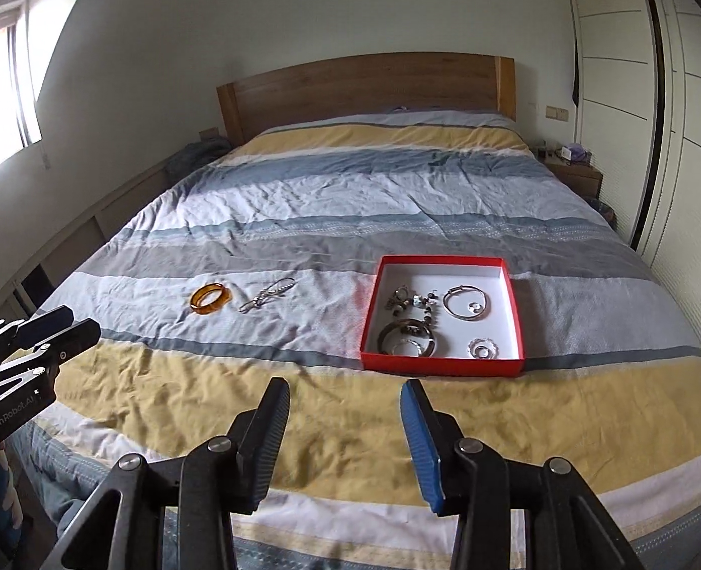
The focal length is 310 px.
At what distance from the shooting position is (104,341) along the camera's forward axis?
47.5 cm

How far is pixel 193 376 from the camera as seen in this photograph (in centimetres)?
39.8

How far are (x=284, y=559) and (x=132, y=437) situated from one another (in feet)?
0.905

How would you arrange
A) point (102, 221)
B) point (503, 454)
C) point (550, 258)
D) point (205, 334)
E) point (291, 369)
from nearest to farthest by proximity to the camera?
point (503, 454) < point (291, 369) < point (205, 334) < point (550, 258) < point (102, 221)

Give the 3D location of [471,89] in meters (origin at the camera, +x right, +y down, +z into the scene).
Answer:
(0.708, -1.155, 1.454)

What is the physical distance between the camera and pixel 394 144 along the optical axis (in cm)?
131.5

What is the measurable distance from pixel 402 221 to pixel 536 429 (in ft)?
1.736

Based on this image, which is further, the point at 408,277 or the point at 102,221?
the point at 102,221

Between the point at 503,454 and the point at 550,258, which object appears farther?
the point at 550,258

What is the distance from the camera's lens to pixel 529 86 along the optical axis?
1392 mm

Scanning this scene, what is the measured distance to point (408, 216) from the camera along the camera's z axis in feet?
2.341

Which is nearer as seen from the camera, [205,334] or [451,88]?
[205,334]

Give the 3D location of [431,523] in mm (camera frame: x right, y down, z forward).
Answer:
(79, 223, 221)

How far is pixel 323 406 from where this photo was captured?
345 mm

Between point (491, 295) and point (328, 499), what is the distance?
0.373 meters

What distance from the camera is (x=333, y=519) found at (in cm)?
23.1

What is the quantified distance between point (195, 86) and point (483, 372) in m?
2.355

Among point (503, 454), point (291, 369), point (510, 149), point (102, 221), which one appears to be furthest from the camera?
point (102, 221)

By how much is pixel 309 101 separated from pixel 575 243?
168.2 centimetres

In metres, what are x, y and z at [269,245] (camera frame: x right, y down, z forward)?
(-0.181, -0.089, 0.675)

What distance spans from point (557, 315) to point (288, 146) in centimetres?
140.5

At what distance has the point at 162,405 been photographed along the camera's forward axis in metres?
0.356

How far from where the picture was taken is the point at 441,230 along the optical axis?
64.2 centimetres
